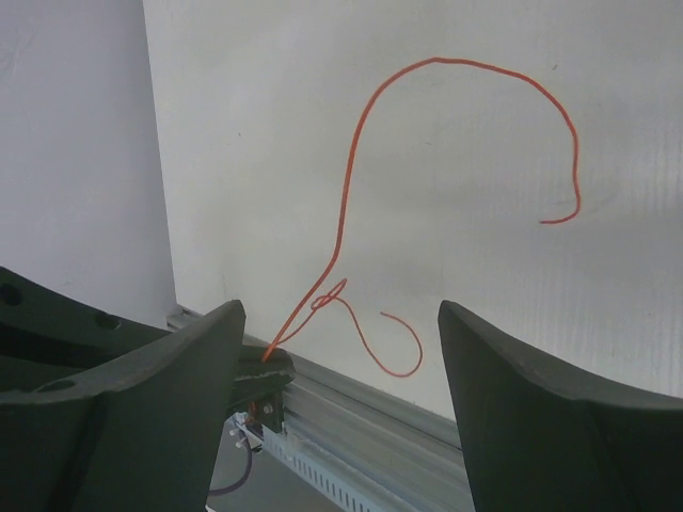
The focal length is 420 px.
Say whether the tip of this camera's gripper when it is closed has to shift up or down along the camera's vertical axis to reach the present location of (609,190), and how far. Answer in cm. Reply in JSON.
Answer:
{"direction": "up", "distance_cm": 5.8}

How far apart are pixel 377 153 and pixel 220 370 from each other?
0.277 meters

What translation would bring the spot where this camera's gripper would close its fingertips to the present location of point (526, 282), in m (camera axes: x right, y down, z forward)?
(0.124, -0.004, 0.127)

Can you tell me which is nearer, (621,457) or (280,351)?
(621,457)

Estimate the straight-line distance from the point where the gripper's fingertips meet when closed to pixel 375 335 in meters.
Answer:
0.250

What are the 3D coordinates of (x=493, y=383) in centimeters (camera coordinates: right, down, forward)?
(3.5, 2.8, 9.7)

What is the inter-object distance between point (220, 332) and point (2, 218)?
0.737m

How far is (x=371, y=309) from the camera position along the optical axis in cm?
39.1

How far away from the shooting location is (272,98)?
46.1 centimetres

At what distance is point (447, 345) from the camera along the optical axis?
0.141 metres

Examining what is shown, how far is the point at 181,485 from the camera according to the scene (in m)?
0.093

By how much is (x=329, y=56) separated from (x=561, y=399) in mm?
386

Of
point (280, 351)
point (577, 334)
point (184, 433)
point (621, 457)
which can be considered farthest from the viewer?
point (577, 334)

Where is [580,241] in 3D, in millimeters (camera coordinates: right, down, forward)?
(143, -12, 249)

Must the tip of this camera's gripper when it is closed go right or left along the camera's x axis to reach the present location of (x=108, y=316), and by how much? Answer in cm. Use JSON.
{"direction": "left", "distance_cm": 8.9}

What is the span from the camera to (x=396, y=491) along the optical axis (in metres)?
0.402

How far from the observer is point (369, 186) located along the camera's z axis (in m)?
0.370

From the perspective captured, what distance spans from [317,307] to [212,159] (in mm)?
283

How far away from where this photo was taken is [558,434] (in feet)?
0.221

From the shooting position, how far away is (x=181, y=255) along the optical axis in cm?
73.0

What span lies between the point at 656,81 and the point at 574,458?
0.229m

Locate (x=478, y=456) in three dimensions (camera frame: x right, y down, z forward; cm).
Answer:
(3.5, 5.1, 10.8)

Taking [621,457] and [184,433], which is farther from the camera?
[184,433]

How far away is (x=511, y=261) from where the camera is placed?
28.2 centimetres

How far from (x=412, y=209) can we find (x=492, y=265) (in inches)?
3.16

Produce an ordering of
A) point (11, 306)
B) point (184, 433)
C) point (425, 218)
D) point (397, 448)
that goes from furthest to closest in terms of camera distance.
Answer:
1. point (397, 448)
2. point (425, 218)
3. point (11, 306)
4. point (184, 433)

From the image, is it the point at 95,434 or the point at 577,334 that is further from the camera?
the point at 577,334
